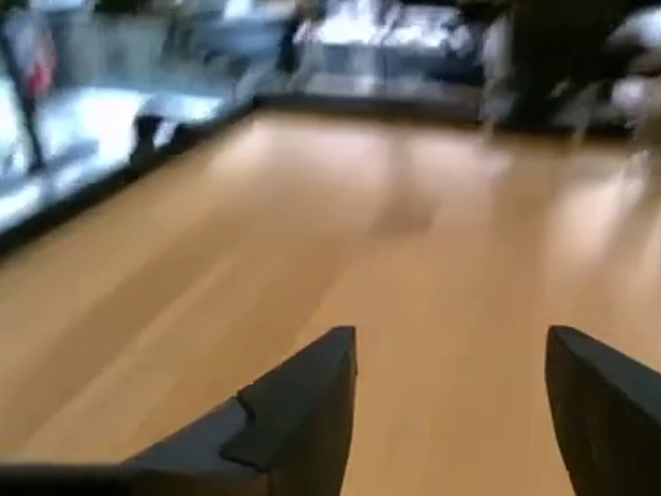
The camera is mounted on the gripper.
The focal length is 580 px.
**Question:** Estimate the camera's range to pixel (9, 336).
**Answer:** 15.0 inches, roughly.

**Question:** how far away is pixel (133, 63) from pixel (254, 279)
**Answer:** 144.0 inches or so.

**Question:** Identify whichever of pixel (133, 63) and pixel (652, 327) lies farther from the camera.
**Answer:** I think pixel (133, 63).

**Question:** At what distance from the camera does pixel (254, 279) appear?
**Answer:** 16.8 inches from the camera.

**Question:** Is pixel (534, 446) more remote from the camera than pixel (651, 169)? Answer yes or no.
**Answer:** no

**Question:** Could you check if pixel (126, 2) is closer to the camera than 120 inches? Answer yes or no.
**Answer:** yes

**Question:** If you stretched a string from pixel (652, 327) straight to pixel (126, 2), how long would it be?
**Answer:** Somewhere around 95.4 inches.

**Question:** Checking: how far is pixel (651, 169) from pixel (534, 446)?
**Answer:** It comes to 16.9 inches.

